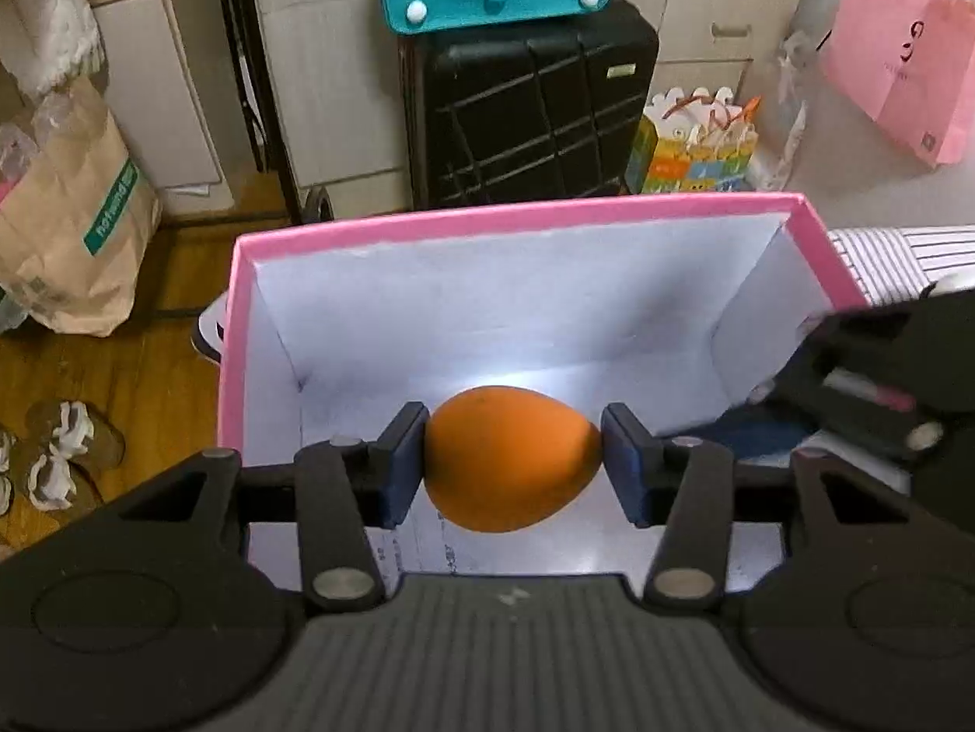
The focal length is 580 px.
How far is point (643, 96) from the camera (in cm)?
80.7
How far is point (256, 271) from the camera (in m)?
0.168
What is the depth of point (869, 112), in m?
0.807
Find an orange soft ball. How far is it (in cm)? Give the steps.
Pixel: (510, 454)
Opposite edges: (512, 387), (512, 530)
Size in pixels = 530 − 387 = 143 px
Actual size ≈ 3.4 cm
Distance from the camera = focal length × actual size / size in pixels = 580 × 3.4 / 143 = 13.8 cm
